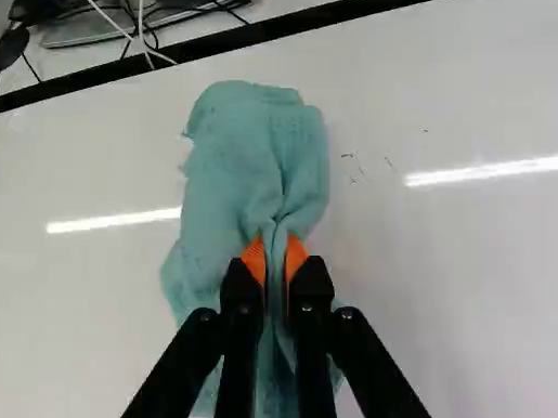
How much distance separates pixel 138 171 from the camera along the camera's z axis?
268 mm

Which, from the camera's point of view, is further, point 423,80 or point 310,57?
point 310,57

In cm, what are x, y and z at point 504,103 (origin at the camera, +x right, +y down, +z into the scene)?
(19.6, -9.2, 22.4)

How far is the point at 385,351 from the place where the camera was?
0.108 metres

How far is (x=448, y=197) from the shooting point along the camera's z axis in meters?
0.208

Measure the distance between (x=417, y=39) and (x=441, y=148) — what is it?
126 mm

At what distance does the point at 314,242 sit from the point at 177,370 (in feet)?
0.459

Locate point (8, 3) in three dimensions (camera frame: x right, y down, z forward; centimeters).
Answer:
(-42.6, -32.3, 37.0)

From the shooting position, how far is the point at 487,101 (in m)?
0.227

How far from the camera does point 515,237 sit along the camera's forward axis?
0.629 feet

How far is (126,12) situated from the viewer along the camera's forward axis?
0.317m

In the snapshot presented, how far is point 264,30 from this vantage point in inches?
11.94

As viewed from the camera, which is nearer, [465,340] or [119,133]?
[465,340]

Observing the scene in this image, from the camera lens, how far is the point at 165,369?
3.90 inches

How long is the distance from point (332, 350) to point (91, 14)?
498mm

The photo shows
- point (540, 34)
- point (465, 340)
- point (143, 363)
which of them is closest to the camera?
point (465, 340)

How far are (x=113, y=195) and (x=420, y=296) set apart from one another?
0.296m
